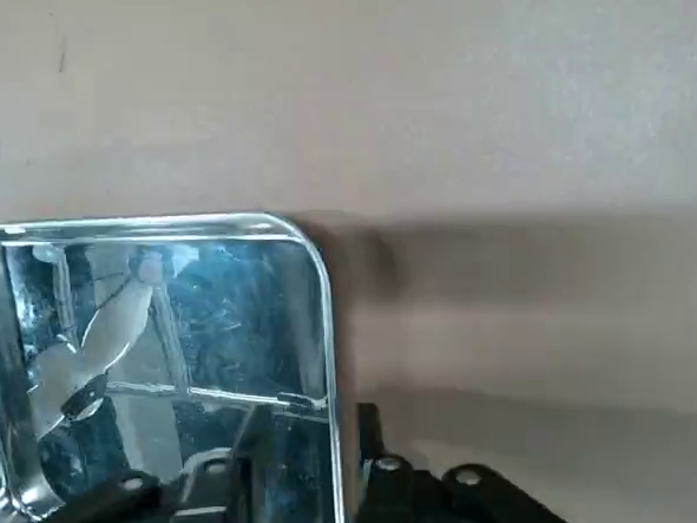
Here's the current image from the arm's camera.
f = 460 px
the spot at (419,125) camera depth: 6.1 in
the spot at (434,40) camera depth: 5.8 in
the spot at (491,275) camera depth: 6.0 in
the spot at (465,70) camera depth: 5.7 in
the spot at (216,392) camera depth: 7.7 in
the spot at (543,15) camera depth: 5.3 in
